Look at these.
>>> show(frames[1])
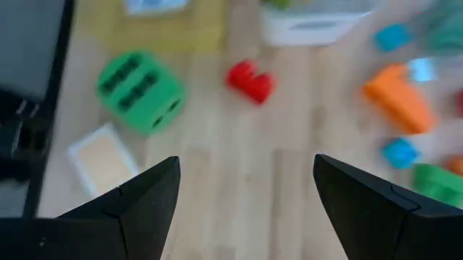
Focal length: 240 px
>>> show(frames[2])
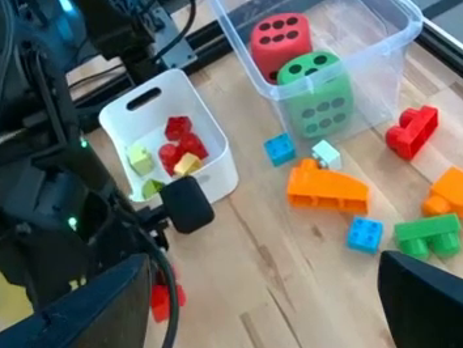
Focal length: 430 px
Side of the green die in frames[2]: right.
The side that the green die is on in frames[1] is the left.
